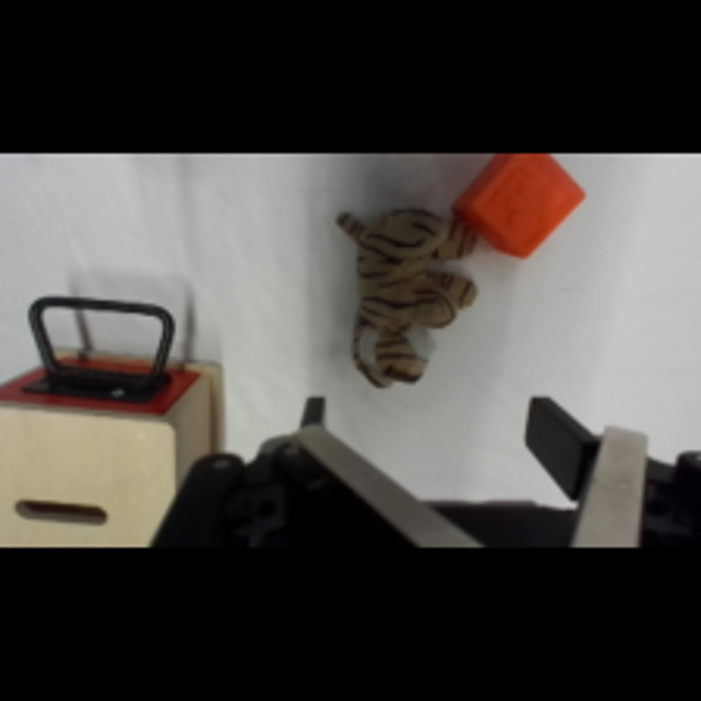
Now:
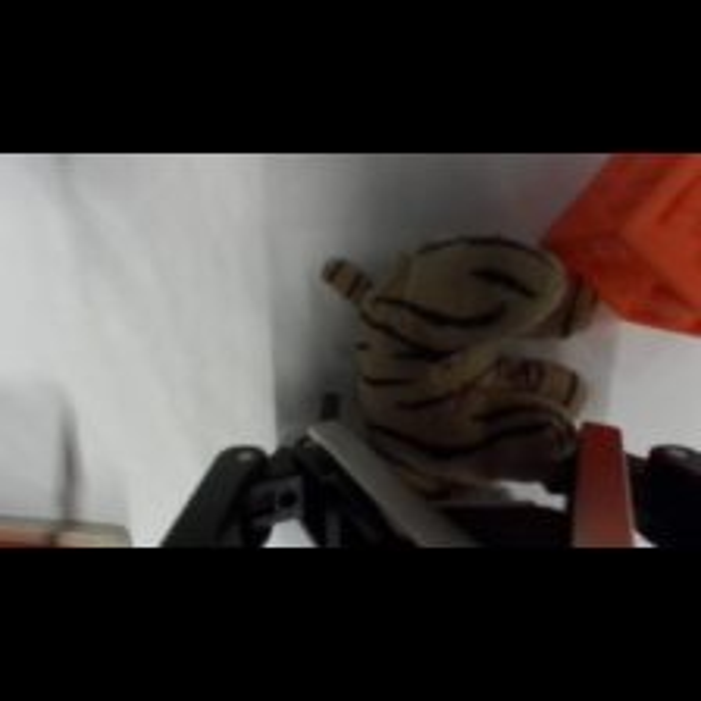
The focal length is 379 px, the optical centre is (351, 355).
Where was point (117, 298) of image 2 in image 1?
[221, 230]
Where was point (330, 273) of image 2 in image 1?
[340, 221]
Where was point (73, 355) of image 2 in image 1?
[195, 261]
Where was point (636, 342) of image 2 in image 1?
[502, 263]
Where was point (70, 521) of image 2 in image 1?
[188, 359]
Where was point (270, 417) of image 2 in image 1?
[304, 300]
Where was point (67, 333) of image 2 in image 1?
[192, 248]
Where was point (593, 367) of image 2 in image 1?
[479, 277]
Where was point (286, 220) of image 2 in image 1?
[317, 189]
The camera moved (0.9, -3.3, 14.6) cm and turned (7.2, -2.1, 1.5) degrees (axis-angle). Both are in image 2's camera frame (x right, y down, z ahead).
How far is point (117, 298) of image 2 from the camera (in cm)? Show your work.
Match in image 1: (221, 230)
Lens distortion: small
Corrected for the turn = (221, 230) rotated by (-7.2, 2.1, -1.5) degrees = (238, 285)
Parallax in x = 238 − 117 = 121 px
Pixels from centre = 238 − 351 = -113 px
Depth = (focal length × move right − pixels from centre × move ahead) / parallax = (379 × 0.9 − (-113) × 14.6) / 121 = (341.1 − (-1649.8)) / 121 = 1990.9 / 121 = 16.5 cm
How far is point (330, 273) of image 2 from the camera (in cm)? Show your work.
Match in image 1: (340, 221)
Lens distortion: small
Corrected for the turn = (340, 221) rotated by (-7.2, 2.1, -1.5) degrees = (351, 273)
Parallax in x = 351 − 330 = 21 px
Pixels from centre = 351 − 351 = 0 px
Depth = (focal length × move right − pixels from centre × move ahead) / parallax = (379 × 0.9 − 0 × 14.6) / 21 = (341.1 − 0) / 21 = 341.1 / 21 = 16.2 cm
